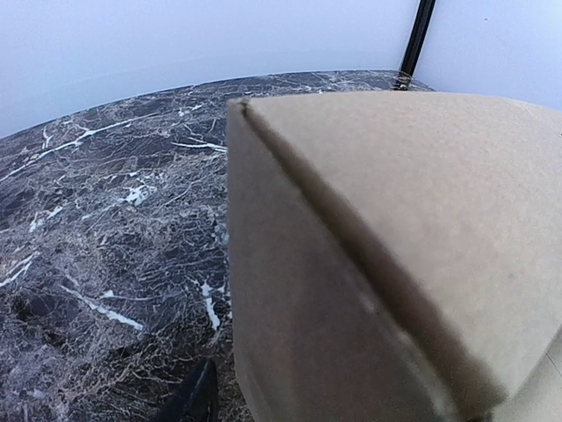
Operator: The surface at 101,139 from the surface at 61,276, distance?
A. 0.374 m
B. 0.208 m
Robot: B.
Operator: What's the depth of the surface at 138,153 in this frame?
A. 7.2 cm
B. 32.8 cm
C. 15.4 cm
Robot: B.
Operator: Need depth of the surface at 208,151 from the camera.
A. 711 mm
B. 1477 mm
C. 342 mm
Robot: C.
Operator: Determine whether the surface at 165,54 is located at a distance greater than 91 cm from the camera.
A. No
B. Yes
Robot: A.
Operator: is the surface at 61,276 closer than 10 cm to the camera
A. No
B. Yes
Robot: A.
